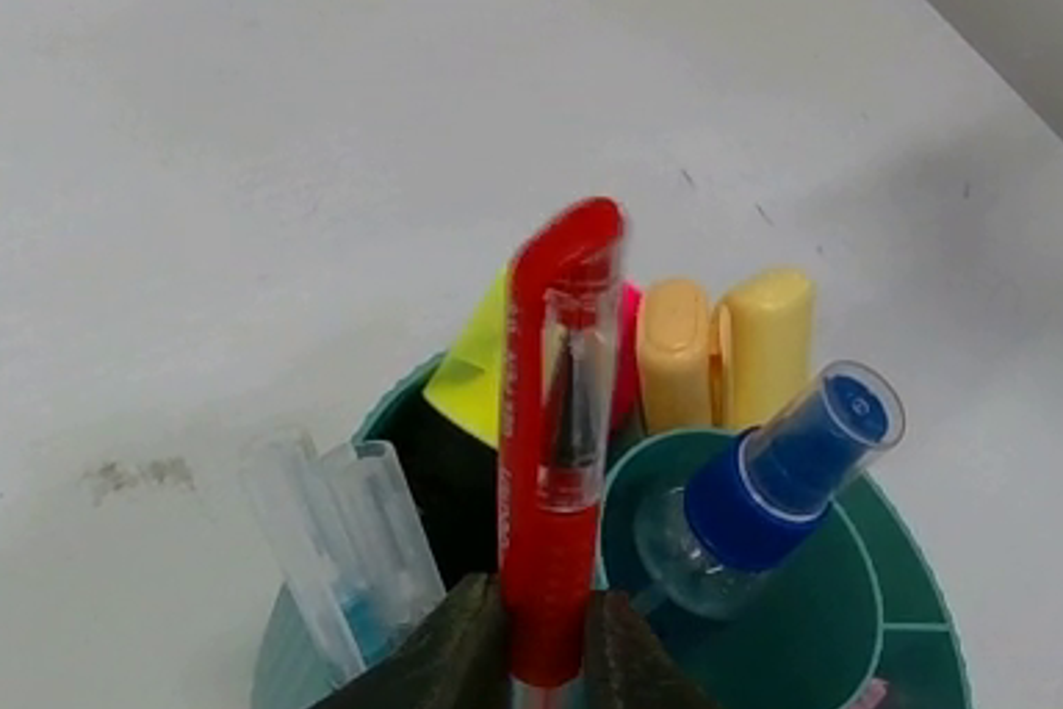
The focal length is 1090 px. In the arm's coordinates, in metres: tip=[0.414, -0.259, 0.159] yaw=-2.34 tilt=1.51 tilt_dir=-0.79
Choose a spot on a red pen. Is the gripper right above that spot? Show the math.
Red pen: pixel (563, 311)
Where the gripper would land: (539, 610)
Error right in the picture ~ -0.017 m (measured in the arm's xy plane; from this camera angle, the point appears right of the landing spot)
Error up in the picture ~ 0.010 m
Picture right, in the arm's axes = (cos(yaw), sin(yaw)) = (cos(-2.34), sin(-2.34)) = (-0.696, -0.718)
Picture up, in the arm's axes = (-sin(yaw), cos(yaw)) = (0.718, -0.696)
Move = error right * picture right + error up * picture up = -0.017 * (-0.696, -0.718) + 0.010 * (0.718, -0.696) = (0.019, 0.005) m
Goal = tip + move = (0.414, -0.259) + (0.019, 0.005) = (0.433, -0.254) m
Distance to move = sqrt(0.019**2 + 0.005**2) = 0.01965 m
Lined up (within 0.02 m)? 0.01965 < 0.02, so yes
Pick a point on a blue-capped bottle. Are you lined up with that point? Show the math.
Blue-capped bottle: pixel (710, 535)
Where the gripper would land: (539, 610)
Error right in the picture ~ 0.040 m
Error up in the picture ~ 0.036 m
Picture right, in the arm's axes = (cos(yaw), sin(yaw)) = (cos(-2.34), sin(-2.34)) = (-0.696, -0.718)
Picture up, in the arm's axes = (-sin(yaw), cos(yaw)) = (0.718, -0.696)
Move = error right * picture right + error up * picture up = 0.040 * (-0.696, -0.718) + 0.036 * (0.718, -0.696) = (-0.002, -0.054) m
Goal = tip + move = (0.414, -0.259) + (-0.002, -0.054) = (0.412, -0.313) m
Distance to move = sqrt((-0.002)**2 + (-0.054)**2) = 0.054 m
Lined up (within 0.02 m)? 0.054 >= 0.02, so no
